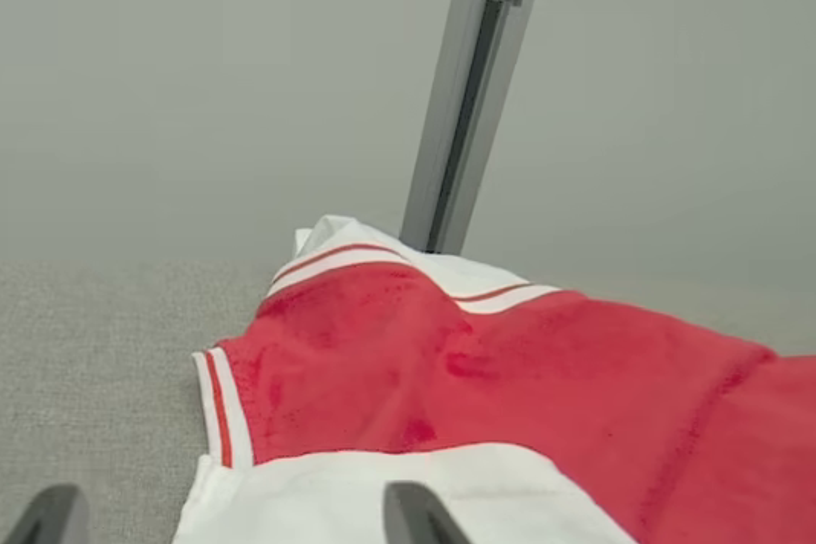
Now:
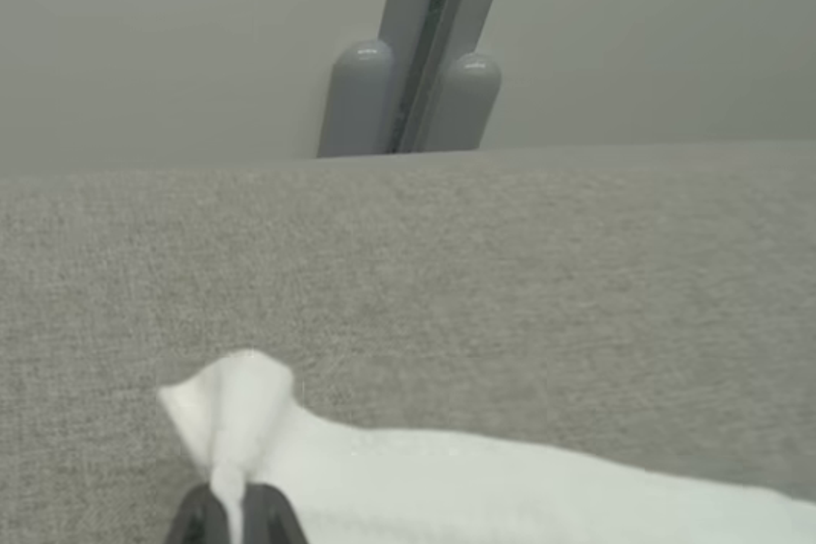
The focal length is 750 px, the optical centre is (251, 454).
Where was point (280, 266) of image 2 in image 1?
hidden
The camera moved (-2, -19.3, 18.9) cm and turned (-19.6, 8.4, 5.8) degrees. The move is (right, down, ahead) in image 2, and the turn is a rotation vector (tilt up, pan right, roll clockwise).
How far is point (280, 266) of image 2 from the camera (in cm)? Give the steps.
In image 1: hidden, so can't triangulate
Depth ~ 16.8 cm
